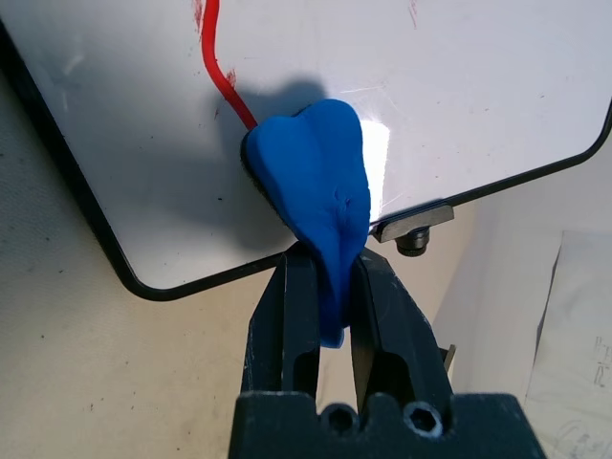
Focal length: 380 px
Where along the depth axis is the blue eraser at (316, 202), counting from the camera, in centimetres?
10.3
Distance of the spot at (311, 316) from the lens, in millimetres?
85
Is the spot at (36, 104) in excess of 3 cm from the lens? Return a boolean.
True
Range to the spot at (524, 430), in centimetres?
5.9
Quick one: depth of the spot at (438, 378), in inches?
2.9
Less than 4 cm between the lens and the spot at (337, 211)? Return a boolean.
False
